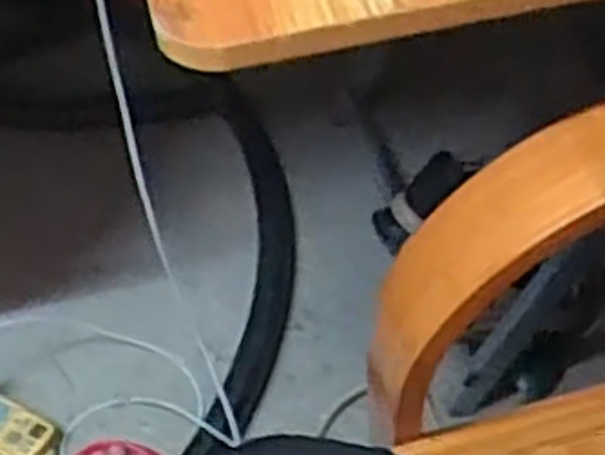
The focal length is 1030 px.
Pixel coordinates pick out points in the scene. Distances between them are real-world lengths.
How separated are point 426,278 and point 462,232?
0.124ft

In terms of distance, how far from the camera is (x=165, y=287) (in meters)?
1.16

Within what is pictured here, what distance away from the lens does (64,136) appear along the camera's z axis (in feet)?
4.79

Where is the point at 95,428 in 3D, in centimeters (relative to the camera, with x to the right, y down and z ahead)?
(-22.7, 22.0, 114.0)

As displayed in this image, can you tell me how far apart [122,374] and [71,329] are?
0.08 metres

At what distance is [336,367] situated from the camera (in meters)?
1.16

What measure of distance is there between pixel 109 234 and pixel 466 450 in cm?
67.1

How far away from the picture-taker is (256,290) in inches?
44.16

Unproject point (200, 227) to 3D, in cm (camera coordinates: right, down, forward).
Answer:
(-13.8, 0.0, 139.7)

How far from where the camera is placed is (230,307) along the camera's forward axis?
115.1cm

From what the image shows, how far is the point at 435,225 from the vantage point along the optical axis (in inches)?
24.08

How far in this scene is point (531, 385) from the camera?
1084mm

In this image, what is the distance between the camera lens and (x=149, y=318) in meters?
1.16

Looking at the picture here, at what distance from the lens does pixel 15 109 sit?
1507 millimetres

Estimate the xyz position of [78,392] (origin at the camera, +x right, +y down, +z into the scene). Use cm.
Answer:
(-24.6, 18.2, 114.6)

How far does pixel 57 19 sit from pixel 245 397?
79.9cm

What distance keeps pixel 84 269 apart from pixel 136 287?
115 mm

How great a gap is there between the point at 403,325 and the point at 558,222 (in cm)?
13.0
